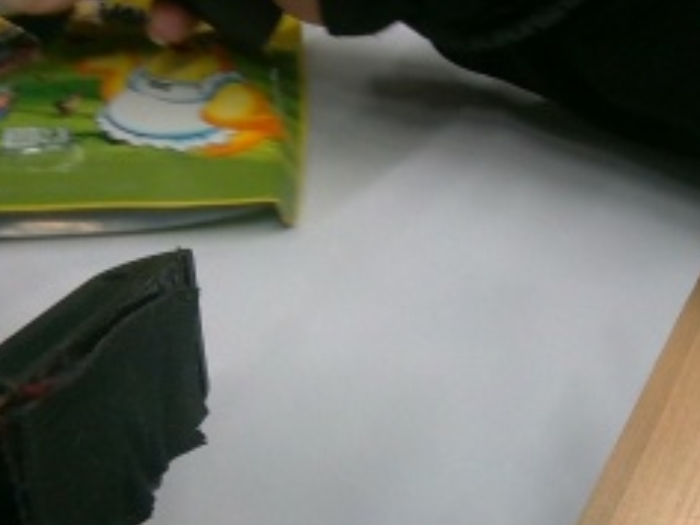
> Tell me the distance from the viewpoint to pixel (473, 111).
I'd say 10.9in.
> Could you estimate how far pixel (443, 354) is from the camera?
Somewhere near 7.4in.
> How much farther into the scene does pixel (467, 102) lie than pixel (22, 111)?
The gap is 2.1in.
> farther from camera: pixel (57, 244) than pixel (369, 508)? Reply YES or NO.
YES.
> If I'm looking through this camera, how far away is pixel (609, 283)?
The camera is 8.3in from pixel (609, 283).
